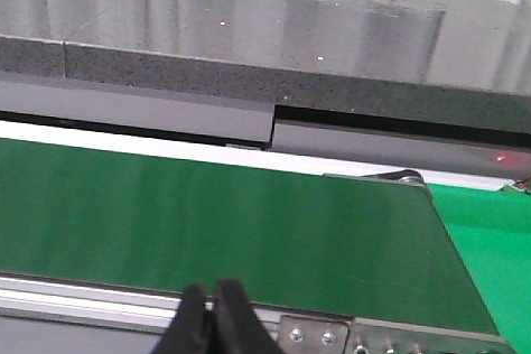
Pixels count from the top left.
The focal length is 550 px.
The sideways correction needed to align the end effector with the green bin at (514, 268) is 235 mm right.
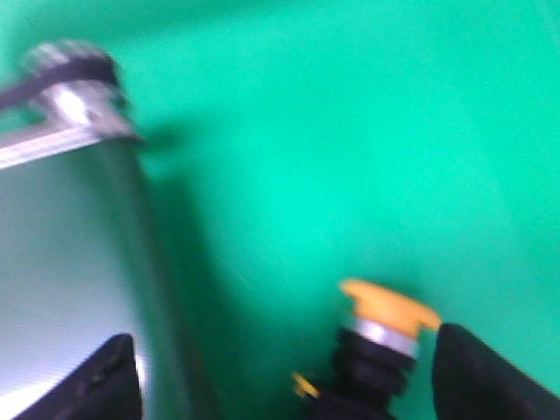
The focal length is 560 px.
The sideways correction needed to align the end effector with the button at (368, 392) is 26 mm right.
